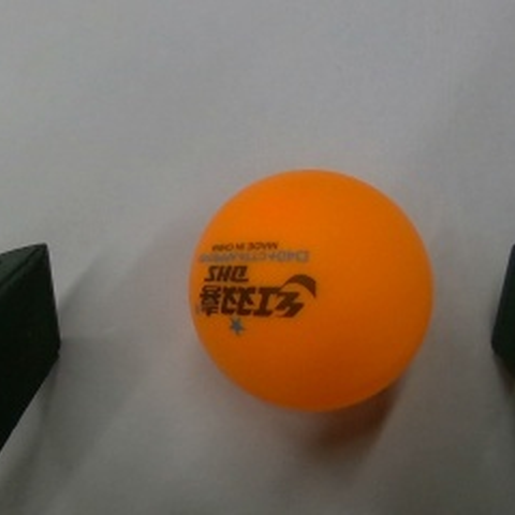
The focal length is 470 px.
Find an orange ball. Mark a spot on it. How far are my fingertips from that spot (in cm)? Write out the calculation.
Where the fingertips would meet: at (266, 265), depth ≈ 11.2 cm
Orange ball: at (312, 267), depth ≈ 6.2 cm
Ahead = object depth - fingertip depth = 6.2 - 11.2 = -5.0 cm
Right of the fingertips ≈ 0.2 cm
Down from the fingertips ≈ -0.1 cm
Distance = √(ahead² + right² + down²) = √((-5.0)² + 0.2² + (-0.1)²) = 5.0 cm
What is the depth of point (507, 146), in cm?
11.6
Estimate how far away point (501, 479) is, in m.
0.09
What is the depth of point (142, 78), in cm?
12.8
